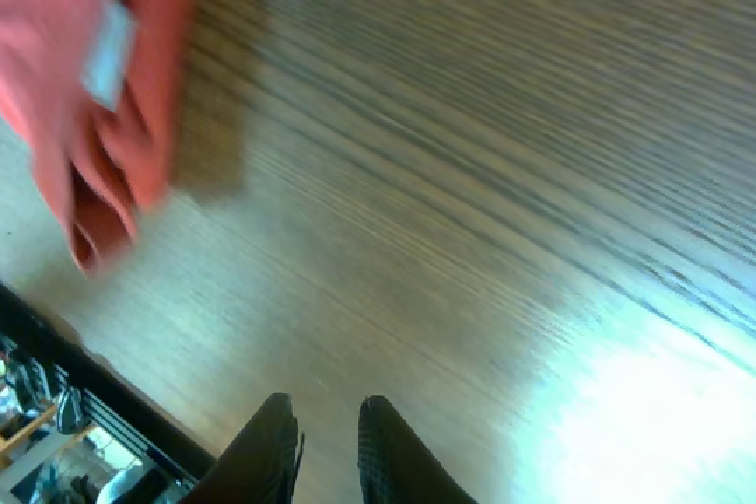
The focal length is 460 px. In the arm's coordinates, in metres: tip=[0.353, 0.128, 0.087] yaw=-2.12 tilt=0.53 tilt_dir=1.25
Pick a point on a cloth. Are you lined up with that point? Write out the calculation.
Cloth: pixel (102, 146)
Where the gripper would land: (457, 225)
Gap right in the picture ≈ -0.163 m
Gap up in the picture ≈ 0.010 m
Picture right, in the arm's axes = (cos(yaw), sin(yaw)) = (cos(-2.12), sin(-2.12)) = (-0.522, -0.853)
Picture up, in the arm's axes = (-sin(yaw), cos(yaw)) = (0.853, -0.522)
Move = gap right × picture right + gap up × picture up = -0.163 × (-0.522, -0.853) + 0.010 × (0.853, -0.522) = (0.094, 0.134) m
Goal = tip + move = (0.353, 0.128) + (0.094, 0.134) = (0.447, 0.262) m
Distance to move = √(0.094² + 0.134²) = 0.164 m
Lined up (within 0.02 m)? 0.164 ≥ 0.02, so no
